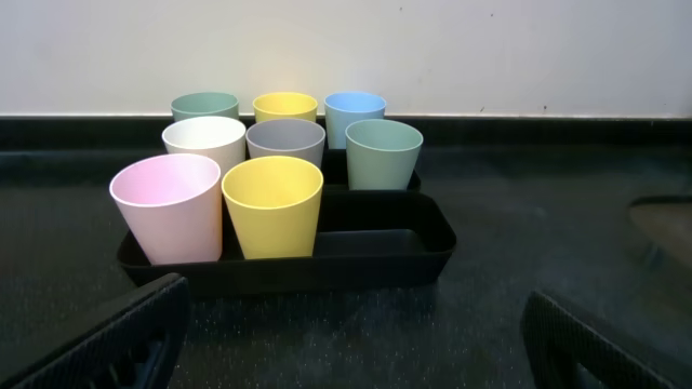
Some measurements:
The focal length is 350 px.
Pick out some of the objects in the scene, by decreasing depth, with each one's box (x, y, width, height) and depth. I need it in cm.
- blue cup: [324, 92, 62, 57]; 44.6 cm
- green cup: [171, 92, 68, 29]; 43.5 cm
- yellow cup: [253, 92, 65, 30]; 42.9 cm
- black plastic tray: [321, 149, 101, 42]; 40.2 cm
- gray cup: [245, 119, 80, 48]; 36.2 cm
- white cup: [162, 117, 83, 59]; 35.1 cm
- black plastic tray: [118, 191, 338, 106]; 33.7 cm
- gray cup: [345, 119, 78, 71]; 31.7 cm
- yellow cup: [222, 156, 101, 103]; 30.2 cm
- pink cup: [110, 153, 112, 112]; 22.5 cm

